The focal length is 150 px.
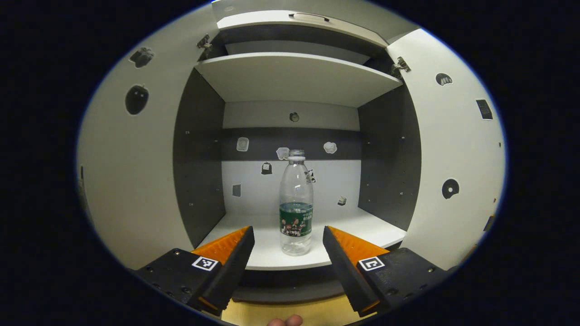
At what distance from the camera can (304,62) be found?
0.23m

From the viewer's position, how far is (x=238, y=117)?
42.6 cm

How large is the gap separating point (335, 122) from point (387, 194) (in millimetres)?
317

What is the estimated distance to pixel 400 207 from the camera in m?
0.27

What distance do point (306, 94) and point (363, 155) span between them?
308 mm

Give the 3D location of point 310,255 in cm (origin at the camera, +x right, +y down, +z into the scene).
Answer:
(4.2, 20.3, 23.1)

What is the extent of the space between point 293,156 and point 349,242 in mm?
180

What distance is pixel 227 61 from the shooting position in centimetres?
20.1

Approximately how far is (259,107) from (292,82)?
15.9 cm

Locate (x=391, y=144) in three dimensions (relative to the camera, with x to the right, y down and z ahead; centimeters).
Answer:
(28.2, -6.5, 32.2)

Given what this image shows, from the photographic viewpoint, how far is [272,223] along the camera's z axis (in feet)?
1.29

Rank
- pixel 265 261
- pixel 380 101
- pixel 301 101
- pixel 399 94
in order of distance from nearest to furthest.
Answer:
pixel 265 261 < pixel 399 94 < pixel 380 101 < pixel 301 101

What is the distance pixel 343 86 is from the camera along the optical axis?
0.32 meters

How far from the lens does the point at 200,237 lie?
0.23m

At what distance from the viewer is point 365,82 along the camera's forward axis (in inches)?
10.96

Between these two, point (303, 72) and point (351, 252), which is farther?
point (303, 72)

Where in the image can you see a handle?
(308, 17)

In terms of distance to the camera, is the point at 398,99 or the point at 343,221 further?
the point at 343,221

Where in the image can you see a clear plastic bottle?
[296,202]
